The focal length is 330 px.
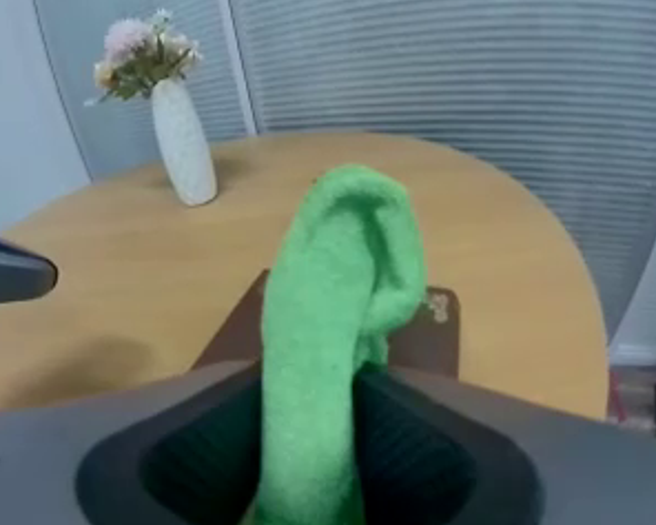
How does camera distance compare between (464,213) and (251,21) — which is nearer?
(464,213)

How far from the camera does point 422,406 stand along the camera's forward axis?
0.079 m

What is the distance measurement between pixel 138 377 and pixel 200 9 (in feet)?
3.014

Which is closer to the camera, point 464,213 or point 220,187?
point 464,213

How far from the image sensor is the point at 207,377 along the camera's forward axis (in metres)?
0.098

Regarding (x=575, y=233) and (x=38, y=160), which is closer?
(x=575, y=233)

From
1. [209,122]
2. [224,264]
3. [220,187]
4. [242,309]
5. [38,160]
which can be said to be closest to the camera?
[242,309]

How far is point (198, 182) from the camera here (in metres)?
0.493

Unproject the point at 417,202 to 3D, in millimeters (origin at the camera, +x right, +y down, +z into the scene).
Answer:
(121, -78, 434)

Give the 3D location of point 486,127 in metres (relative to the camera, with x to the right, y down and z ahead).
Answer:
(0.359, -0.292, 0.666)

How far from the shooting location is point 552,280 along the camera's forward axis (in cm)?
28.4

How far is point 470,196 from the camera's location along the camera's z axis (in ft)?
1.409

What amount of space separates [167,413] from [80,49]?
1.545 m

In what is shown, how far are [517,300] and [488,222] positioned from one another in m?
0.130

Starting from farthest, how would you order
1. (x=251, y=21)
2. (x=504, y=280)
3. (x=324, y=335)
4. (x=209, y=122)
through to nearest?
(x=209, y=122) → (x=251, y=21) → (x=504, y=280) → (x=324, y=335)

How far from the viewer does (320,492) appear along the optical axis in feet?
0.309

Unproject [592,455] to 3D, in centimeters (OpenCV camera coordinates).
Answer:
(4.5, 3.5, 4.7)

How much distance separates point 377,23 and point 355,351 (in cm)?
75.3

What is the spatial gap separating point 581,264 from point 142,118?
129.2 cm

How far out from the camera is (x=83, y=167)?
1392 millimetres

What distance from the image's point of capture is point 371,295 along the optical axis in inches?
4.26

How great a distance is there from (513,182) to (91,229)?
680 mm

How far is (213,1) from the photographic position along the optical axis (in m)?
0.682
